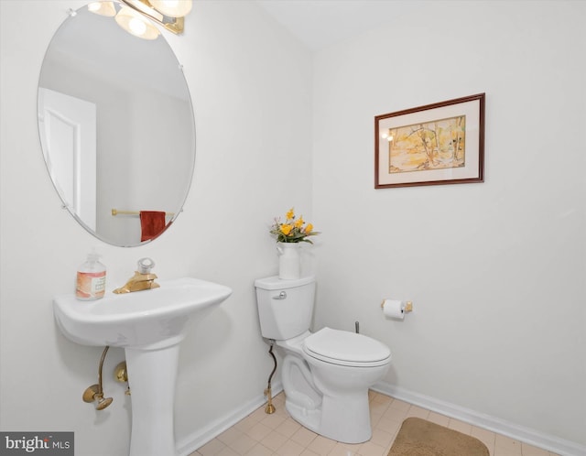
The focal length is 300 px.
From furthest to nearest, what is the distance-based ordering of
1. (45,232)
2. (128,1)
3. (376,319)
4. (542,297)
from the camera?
(376,319) > (542,297) > (128,1) > (45,232)

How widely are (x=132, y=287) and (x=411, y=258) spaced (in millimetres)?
1534

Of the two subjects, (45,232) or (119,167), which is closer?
(45,232)

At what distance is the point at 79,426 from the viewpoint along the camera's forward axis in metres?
1.11

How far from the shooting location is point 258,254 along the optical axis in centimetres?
184

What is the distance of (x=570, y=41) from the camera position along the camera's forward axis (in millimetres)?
1434

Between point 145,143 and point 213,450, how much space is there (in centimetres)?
148

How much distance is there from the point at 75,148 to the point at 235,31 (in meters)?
1.10

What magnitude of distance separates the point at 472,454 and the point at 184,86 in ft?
7.30

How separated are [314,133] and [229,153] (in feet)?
2.91

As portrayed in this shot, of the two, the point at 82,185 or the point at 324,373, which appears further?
the point at 324,373

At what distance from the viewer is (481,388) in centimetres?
166

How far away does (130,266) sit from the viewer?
4.05 ft

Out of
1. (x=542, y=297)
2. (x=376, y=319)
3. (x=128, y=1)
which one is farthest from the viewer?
(x=376, y=319)

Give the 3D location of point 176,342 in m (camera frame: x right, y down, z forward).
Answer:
(-0.43, 0.42, 1.11)

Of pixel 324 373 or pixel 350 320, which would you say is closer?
pixel 324 373

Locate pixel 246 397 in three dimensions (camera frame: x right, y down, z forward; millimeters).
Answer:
(-270, 993, 1760)

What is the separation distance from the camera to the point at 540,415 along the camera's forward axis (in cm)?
151

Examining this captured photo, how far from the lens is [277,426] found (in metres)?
1.65

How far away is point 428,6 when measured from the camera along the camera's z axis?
180 cm

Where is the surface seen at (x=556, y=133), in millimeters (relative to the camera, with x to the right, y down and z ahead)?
(1286, -463, 1471)

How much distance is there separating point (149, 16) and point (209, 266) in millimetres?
1149

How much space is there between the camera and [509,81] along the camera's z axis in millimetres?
1573
